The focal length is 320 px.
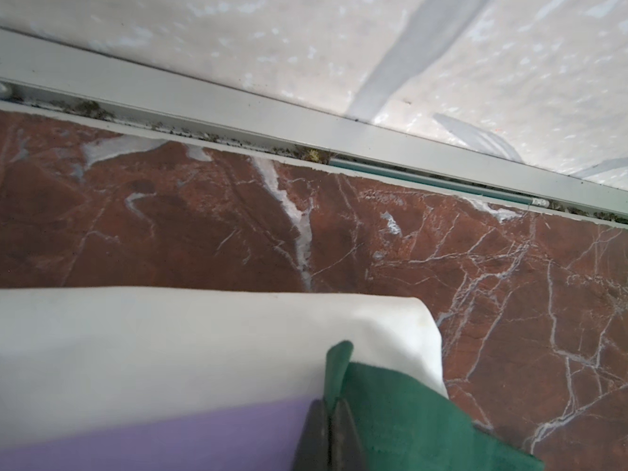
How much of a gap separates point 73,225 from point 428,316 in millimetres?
144

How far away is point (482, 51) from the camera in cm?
14.0

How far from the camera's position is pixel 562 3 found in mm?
116

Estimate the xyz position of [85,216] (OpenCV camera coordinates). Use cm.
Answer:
(-8.8, -0.7, 12.7)

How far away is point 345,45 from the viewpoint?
0.143 m

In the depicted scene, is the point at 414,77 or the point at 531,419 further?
the point at 531,419

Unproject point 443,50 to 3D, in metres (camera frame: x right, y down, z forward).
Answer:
(0.059, -0.078, 0.141)

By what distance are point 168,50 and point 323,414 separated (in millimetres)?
160

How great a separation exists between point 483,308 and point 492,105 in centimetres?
11.1

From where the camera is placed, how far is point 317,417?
83 millimetres

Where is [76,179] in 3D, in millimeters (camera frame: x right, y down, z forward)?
(-92, -20, 128)

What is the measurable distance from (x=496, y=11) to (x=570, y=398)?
0.219 meters

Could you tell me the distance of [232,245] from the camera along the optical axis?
143mm

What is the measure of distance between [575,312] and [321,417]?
21.7 centimetres

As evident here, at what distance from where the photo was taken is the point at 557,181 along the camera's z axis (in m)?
0.247

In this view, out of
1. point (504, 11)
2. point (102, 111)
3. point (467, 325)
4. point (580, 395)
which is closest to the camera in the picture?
point (504, 11)

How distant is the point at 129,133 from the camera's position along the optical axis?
0.450 ft

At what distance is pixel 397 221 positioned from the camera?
0.172 m

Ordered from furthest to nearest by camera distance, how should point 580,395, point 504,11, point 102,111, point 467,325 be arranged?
point 580,395 > point 467,325 > point 102,111 > point 504,11

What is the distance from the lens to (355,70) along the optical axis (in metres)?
0.157

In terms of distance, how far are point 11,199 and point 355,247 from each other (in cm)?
13.9

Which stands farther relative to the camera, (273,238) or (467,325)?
(467,325)

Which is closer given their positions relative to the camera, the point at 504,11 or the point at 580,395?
the point at 504,11
